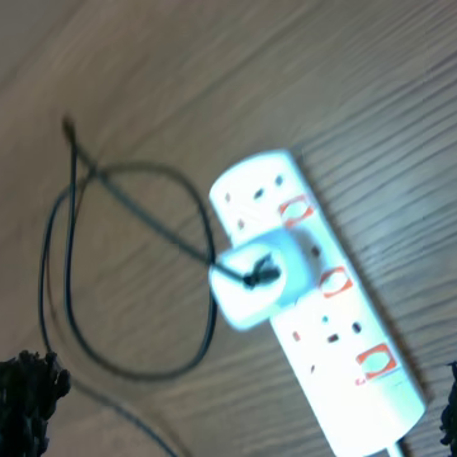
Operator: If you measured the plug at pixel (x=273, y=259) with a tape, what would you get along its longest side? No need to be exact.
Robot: about 6 centimeters
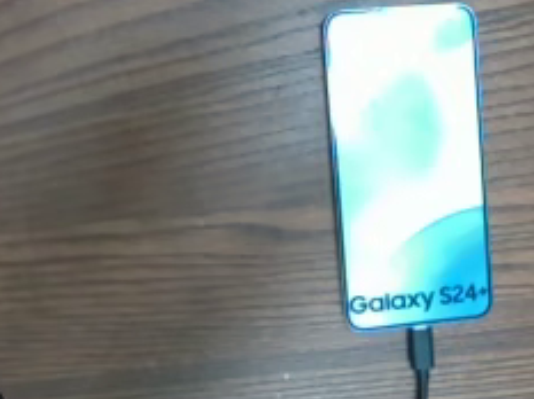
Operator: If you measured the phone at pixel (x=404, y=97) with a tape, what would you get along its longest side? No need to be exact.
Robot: about 16 centimeters
